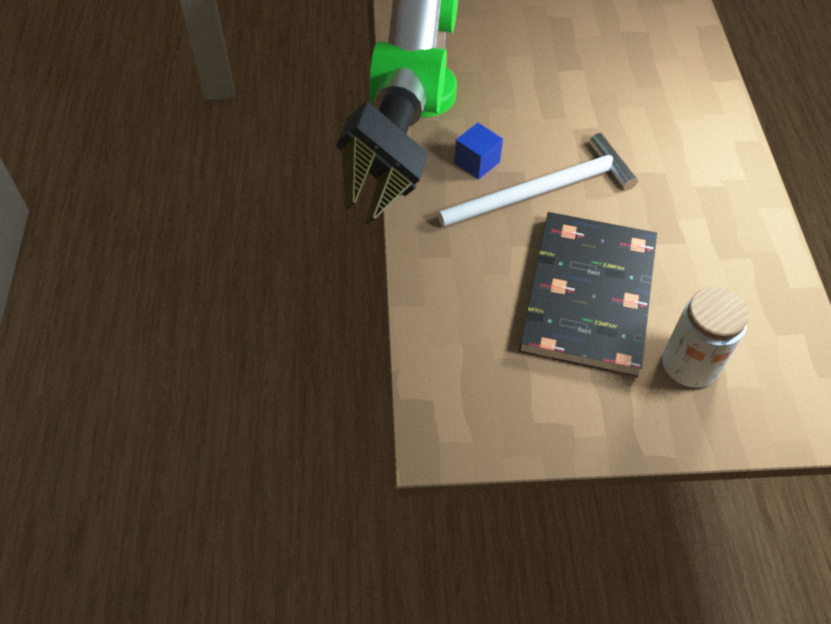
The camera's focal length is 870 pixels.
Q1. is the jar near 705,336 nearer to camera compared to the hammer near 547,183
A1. Yes

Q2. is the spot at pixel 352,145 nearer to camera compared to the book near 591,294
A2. Yes

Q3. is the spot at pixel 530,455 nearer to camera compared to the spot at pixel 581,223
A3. Yes

